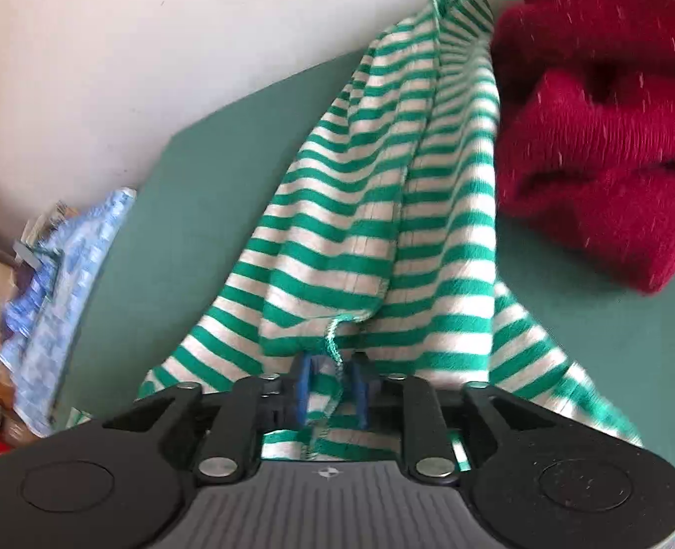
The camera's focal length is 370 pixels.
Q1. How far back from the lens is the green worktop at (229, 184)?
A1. The camera is separated from the green worktop at (229, 184) by 30.5cm.

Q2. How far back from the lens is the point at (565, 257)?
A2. The camera is separated from the point at (565, 257) by 13.4cm.

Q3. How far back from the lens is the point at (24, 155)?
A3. The camera is separated from the point at (24, 155) by 61.4cm.

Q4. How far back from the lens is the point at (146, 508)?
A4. The camera is separated from the point at (146, 508) by 4.0cm.

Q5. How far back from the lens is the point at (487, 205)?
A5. The camera is separated from the point at (487, 205) by 12.5cm.

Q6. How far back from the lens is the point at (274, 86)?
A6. The camera is separated from the point at (274, 86) by 36.2cm.

